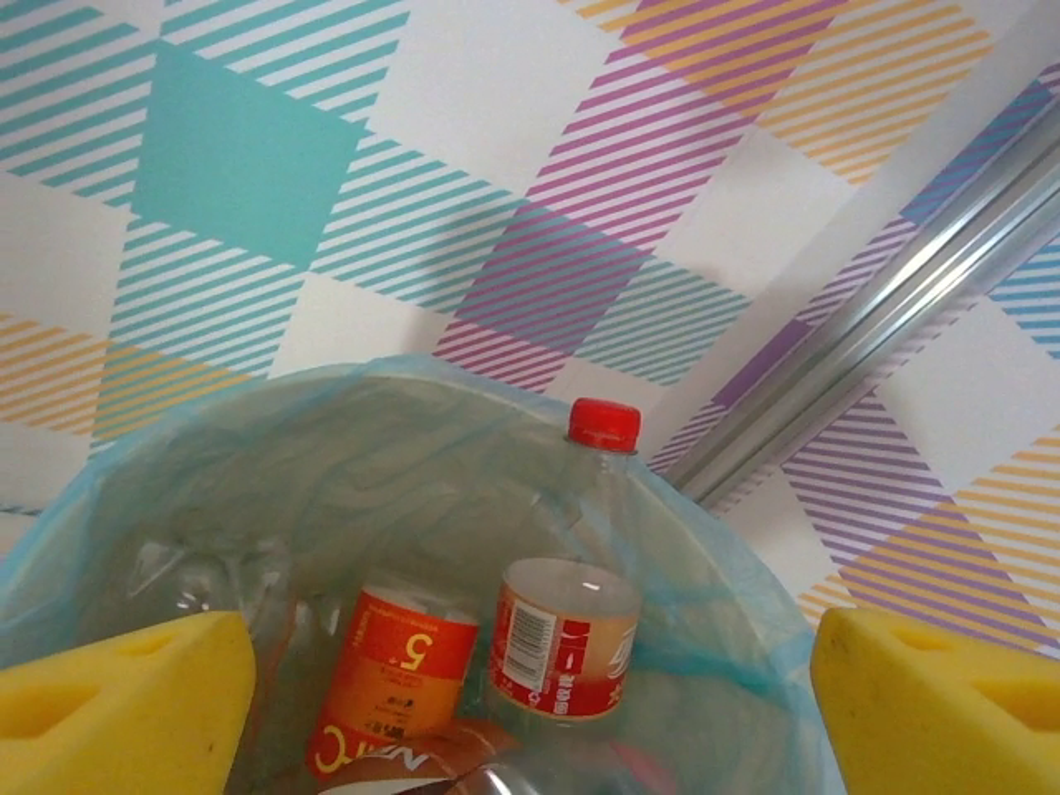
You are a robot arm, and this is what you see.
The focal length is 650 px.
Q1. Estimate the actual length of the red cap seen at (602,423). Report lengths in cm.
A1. 2.9 cm

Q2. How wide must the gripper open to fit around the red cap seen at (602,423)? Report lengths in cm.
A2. 1.9 cm

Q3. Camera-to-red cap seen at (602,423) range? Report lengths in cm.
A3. 26.7 cm

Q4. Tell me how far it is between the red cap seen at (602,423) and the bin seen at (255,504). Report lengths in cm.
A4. 13.6 cm

